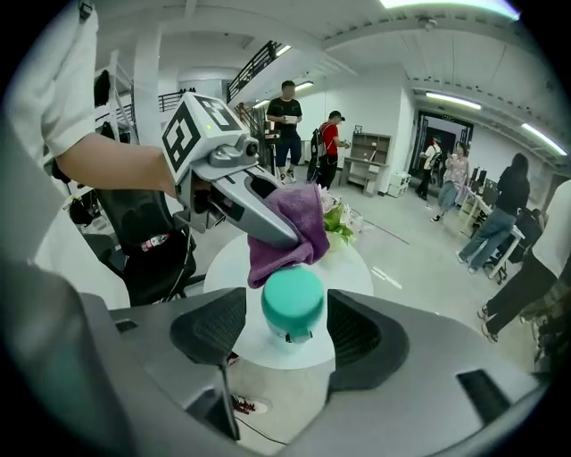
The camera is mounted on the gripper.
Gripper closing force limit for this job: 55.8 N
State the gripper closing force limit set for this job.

The gripper closing force limit is 55.8 N.

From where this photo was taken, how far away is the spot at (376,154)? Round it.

Around 2.4 metres.

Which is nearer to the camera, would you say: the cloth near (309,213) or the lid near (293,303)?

Going with the lid.

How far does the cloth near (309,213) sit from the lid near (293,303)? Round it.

I get 0.1 metres.

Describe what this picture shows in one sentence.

A fisheye view from a gripper shows a teal-topped object between its jaws and another hand-held gripper holding a purple cloth over a round white table, with several people standing in a large room behind.

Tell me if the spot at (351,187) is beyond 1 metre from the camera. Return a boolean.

true

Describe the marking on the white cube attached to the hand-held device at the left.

Black-and-white square fiducial markers

